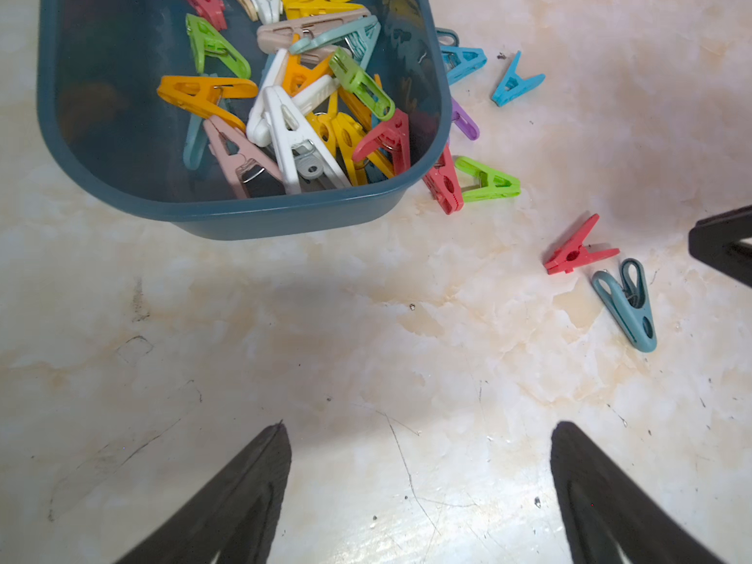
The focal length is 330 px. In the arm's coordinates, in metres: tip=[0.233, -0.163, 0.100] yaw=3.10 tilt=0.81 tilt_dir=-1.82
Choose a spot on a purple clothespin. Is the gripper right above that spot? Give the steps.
Purple clothespin: pixel (462, 120)
Going straight down, the gripper lands at: (379, 414)
Offset right in the picture ≈ 0.052 m
Offset up in the picture ≈ 0.182 m
Picture right, in the arm's axes = (cos(yaw), sin(yaw)) = (cos(3.10), sin(3.10)) = (-0.999, 0.042)
Picture up, in the arm's axes = (-sin(yaw), cos(yaw)) = (-0.042, -0.999)
Move = offset right × picture right + offset up × picture up = 0.052 × (-0.999, 0.042) + 0.182 × (-0.042, -0.999) = (-0.060, -0.180) m
New position = tip + move = (0.233, -0.163) + (-0.060, -0.180) = (0.173, -0.343) m
Length of the move = √((-0.060)² + (-0.180)²) = 0.190 m
Lined up (within 0.02 m)? 0.190 ≥ 0.02, so no
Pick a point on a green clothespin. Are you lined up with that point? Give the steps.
Green clothespin: pixel (209, 43)
Going straight down, the gripper lands at: (379, 414)
Offset right in the picture ≈ -0.111 m
Offset up in the picture ≈ 0.197 m
Picture right, in the arm's axes = (cos(yaw), sin(yaw)) = (cos(3.10), sin(3.10)) = (-0.999, 0.042)
Picture up, in the arm's axes = (-sin(yaw), cos(yaw)) = (-0.042, -0.999)
Move = offset right × picture right + offset up × picture up = -0.111 × (-0.999, 0.042) + 0.197 × (-0.042, -0.999) = (0.103, -0.201) m
New position = tip + move = (0.233, -0.163) + (0.103, -0.201) = (0.336, -0.364) m
Length of the move = √(0.103² + (-0.201)²) = 0.226 m
Lined up (within 0.02 m)? 0.226 ≥ 0.02, so no
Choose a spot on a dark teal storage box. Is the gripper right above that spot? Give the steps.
Dark teal storage box: pixel (112, 26)
Going straight down, the gripper lands at: (379, 414)
Offset right in the picture ≈ -0.143 m
Offset up in the picture ≈ 0.172 m
Picture right, in the arm's axes = (cos(yaw), sin(yaw)) = (cos(3.10), sin(3.10)) = (-0.999, 0.042)
Picture up, in the arm's axes = (-sin(yaw), cos(yaw)) = (-0.042, -0.999)
Move = offset right × picture right + offset up × picture up = -0.143 × (-0.999, 0.042) + 0.172 × (-0.042, -0.999) = (0.136, -0.178) m
New position = tip + move = (0.233, -0.163) + (0.136, -0.178) = (0.369, -0.341) m
Length of the move = √(0.136² + (-0.178)²) = 0.224 m
Lined up (within 0.02 m)? 0.224 ≥ 0.02, so no
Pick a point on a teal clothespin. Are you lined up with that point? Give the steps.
Teal clothespin: pixel (627, 300)
Going straight down, the gripper lands at: (379, 414)
Offset right in the picture ≈ 0.170 m
Offset up in the picture ≈ 0.065 m
Picture right, in the arm's axes = (cos(yaw), sin(yaw)) = (cos(3.10), sin(3.10)) = (-0.999, 0.042)
Picture up, in the arm's axes = (-sin(yaw), cos(yaw)) = (-0.042, -0.999)
Move = offset right × picture right + offset up × picture up = 0.170 × (-0.999, 0.042) + 0.065 × (-0.042, -0.999) = (-0.173, -0.058) m
New position = tip + move = (0.233, -0.163) + (-0.173, -0.058) = (0.060, -0.221) m
Length of the move = √((-0.173)² + (-0.058)²) = 0.182 m
Lined up (within 0.02 m)? 0.182 ≥ 0.02, so no
